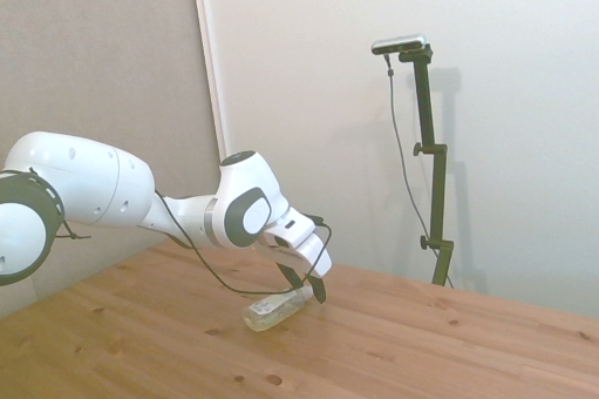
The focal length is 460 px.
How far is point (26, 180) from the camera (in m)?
0.477
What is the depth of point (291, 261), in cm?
88.1
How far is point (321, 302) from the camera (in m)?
0.913
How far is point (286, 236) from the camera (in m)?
0.812
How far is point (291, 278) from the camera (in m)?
0.958
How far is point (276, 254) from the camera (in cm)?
91.8
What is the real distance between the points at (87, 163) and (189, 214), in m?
0.277
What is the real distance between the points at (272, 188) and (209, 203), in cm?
11.9
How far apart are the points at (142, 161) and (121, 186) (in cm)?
5.9
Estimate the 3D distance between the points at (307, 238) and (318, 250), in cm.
2.8
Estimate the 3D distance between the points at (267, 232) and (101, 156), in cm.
36.4
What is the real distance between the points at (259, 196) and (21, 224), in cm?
40.5
